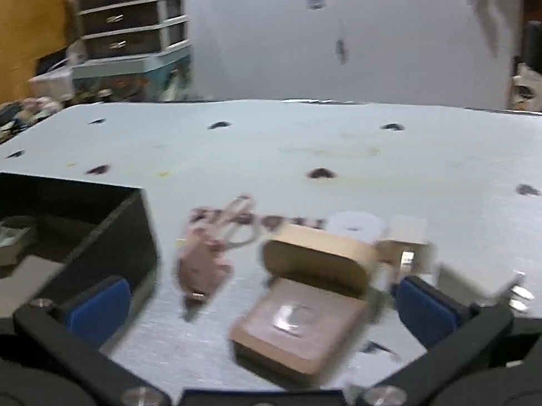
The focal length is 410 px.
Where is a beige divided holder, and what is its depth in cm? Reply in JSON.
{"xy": [299, 329], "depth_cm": 24.8}
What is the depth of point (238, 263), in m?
0.336
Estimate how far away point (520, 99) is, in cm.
109.0
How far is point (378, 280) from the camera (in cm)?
30.0
